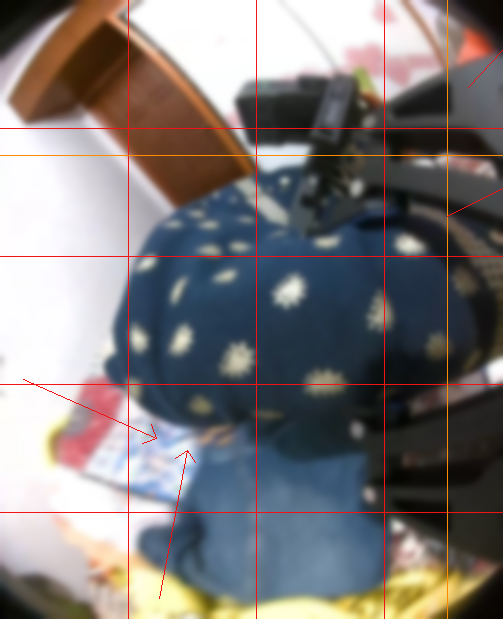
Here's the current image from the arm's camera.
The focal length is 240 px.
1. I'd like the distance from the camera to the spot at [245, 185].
16.6 cm
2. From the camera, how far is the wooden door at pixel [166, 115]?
135.4 cm
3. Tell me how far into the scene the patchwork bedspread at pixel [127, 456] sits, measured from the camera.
29.3 cm
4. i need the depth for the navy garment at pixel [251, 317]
7.6 cm
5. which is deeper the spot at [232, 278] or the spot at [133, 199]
the spot at [133, 199]
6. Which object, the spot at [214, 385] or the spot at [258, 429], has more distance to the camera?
the spot at [258, 429]
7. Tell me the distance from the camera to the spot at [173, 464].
30.7 cm
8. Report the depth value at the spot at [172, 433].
35.3 cm
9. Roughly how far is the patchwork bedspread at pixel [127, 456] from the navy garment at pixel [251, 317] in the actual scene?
37.7 cm
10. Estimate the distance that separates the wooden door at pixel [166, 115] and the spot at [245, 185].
202.4 cm
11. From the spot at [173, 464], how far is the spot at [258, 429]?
17.7 cm
